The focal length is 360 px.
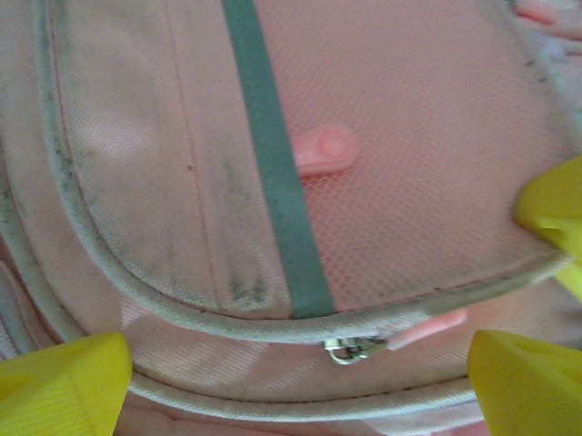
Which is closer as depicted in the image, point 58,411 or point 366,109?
point 58,411

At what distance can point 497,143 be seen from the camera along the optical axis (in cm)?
10.7

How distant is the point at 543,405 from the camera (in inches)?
2.63

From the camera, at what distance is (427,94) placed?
0.112 metres

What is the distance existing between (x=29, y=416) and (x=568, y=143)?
0.146 metres

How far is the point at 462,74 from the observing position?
0.378 ft

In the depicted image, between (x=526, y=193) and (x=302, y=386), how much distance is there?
0.264 ft

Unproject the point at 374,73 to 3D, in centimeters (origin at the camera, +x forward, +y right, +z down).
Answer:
(11.3, 2.6, -4.6)

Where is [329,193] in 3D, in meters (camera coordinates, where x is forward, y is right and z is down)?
(0.099, 0.011, -0.007)

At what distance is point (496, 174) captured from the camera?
0.339ft

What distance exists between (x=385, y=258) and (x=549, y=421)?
0.045m

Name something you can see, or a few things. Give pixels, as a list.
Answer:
- metal zip slider [350,347]

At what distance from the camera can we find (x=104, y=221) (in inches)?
3.59

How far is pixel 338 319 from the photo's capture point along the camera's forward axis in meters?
0.084

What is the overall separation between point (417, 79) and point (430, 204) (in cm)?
4.4

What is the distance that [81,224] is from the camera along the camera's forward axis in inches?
3.55

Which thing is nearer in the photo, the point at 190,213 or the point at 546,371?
the point at 546,371
